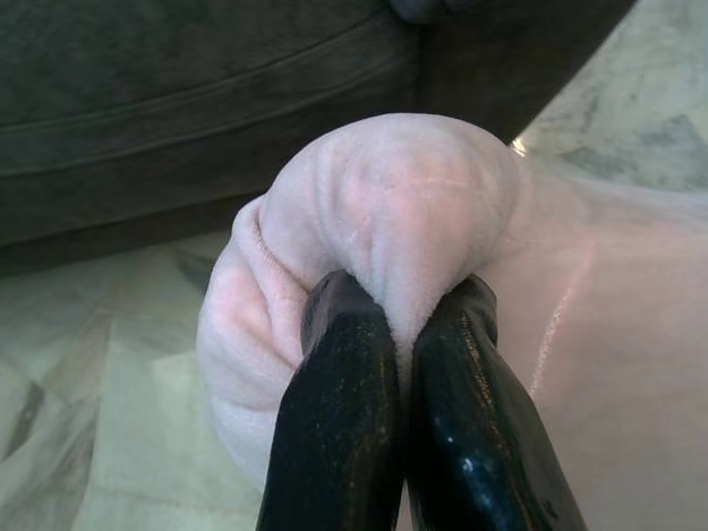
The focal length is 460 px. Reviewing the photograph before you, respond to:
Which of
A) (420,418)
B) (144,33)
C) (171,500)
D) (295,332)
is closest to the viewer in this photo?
(420,418)

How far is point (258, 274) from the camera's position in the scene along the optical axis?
0.115 meters

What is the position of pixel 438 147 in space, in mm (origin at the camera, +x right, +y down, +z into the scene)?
(15, -21, 82)

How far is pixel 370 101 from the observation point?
0.412m

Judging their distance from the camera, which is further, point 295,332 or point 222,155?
point 222,155

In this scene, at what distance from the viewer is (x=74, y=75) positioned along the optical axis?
1.106ft

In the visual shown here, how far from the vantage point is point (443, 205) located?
0.075 m

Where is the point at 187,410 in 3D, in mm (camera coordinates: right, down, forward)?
(-238, 207, 660)

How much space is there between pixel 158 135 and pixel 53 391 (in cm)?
49.3

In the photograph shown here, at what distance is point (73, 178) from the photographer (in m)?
0.405

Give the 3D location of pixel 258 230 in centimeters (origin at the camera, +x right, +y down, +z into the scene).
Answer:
(-2.5, -0.9, 12.2)

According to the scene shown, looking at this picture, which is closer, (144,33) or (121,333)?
(144,33)

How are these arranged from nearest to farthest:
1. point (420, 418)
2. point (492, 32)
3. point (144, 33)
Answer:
point (420, 418) < point (144, 33) < point (492, 32)

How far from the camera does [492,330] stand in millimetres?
73

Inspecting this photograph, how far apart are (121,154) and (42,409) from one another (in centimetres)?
47.2

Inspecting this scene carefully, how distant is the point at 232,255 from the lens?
0.128 meters

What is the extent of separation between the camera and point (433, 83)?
44.4 centimetres

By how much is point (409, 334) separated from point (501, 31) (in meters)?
0.404

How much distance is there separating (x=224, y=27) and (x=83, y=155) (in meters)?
0.161

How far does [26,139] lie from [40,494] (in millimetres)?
506

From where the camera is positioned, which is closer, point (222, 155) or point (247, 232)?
point (247, 232)

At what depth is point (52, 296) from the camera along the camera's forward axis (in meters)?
0.766

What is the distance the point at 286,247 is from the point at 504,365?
0.060 metres
